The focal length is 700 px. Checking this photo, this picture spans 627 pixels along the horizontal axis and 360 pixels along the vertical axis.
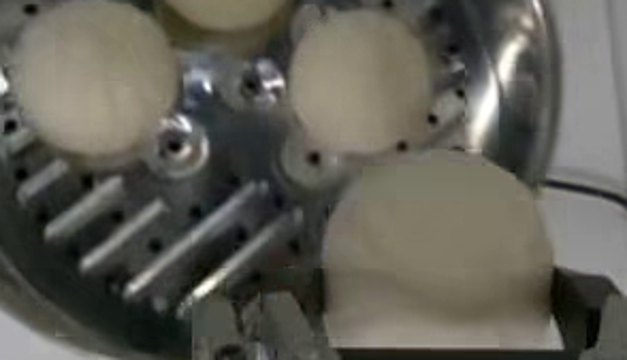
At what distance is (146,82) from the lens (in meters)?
0.337

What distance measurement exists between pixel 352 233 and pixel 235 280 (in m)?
0.134

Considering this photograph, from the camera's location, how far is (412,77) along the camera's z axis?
347 millimetres

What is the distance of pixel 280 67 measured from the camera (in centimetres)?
38.3

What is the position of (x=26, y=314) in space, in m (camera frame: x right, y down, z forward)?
(-0.107, 0.050, 0.285)

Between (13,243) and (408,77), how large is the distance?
0.653 ft

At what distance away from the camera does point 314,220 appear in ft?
1.194

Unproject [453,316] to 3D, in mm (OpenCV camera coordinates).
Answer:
(44, 42, 216)

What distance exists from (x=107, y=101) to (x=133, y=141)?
0.093ft

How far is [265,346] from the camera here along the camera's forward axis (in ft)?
0.558

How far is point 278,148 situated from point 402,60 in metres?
0.080

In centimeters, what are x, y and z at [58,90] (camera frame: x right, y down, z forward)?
(-11.2, -4.1, 32.5)

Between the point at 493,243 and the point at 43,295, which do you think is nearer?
the point at 493,243

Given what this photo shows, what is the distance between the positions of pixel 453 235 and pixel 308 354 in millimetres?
83

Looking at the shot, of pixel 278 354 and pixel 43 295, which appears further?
pixel 43 295

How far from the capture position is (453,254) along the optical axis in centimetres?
21.9

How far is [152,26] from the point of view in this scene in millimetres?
347

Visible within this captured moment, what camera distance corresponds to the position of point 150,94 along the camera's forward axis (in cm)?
34.0

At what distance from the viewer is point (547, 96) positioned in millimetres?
320

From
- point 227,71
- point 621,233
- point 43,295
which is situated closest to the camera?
point 43,295

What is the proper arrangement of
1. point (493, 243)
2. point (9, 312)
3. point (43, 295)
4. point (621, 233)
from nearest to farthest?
point (493, 243) < point (9, 312) < point (43, 295) < point (621, 233)

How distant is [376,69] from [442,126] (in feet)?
0.198
